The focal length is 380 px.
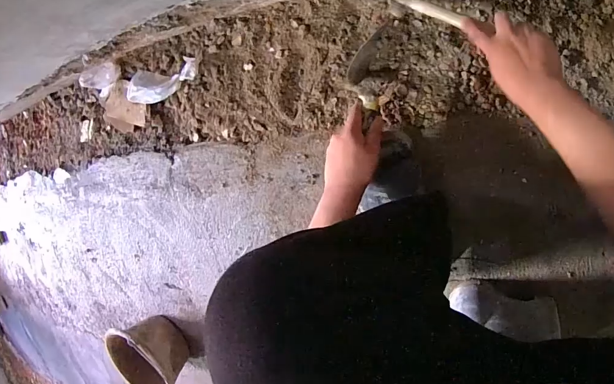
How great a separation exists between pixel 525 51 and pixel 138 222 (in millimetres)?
951

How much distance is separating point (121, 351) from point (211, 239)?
507 millimetres

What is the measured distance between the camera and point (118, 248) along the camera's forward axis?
3.279ft

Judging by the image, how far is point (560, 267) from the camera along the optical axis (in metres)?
0.619

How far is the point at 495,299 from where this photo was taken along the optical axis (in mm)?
629

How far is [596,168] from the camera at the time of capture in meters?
0.315

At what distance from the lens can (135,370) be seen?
0.964 m

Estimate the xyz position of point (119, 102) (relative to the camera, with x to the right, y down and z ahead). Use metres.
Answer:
(-0.499, -0.206, 0.870)

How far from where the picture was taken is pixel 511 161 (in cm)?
60.7

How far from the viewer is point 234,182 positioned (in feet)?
2.602

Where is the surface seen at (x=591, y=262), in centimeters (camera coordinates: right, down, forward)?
(56.3, 16.2, 59.6)

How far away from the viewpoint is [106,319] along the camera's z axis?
44.14 inches

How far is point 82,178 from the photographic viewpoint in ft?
3.254

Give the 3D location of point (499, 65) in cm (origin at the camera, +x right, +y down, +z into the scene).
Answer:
(24.6, -16.6, 42.5)
